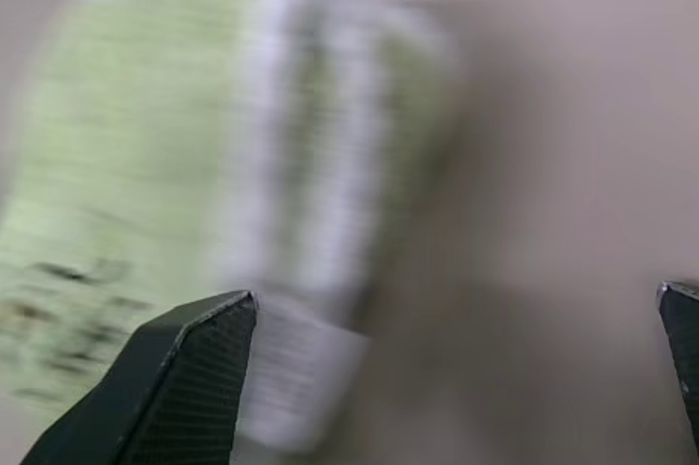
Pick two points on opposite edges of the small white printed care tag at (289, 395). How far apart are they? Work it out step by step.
True size ≈ 2.5 cm
Edge pixels: (272, 448), (316, 316)
Size in the image = sqrt((316 - 272)^2 + (448 - 316)^2) = 139 px
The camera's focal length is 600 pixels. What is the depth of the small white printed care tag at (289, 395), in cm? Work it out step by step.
Distance from the camera = focal length * true size / size in the image = 600 * 2.5 / 139 = 10.8 cm
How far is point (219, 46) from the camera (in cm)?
12.2
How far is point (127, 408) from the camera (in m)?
0.063
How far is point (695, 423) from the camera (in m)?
0.088
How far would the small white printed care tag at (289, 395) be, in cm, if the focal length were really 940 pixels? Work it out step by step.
Distance from the camera = focal length * true size / size in the image = 940 * 2.5 / 139 = 16.9 cm
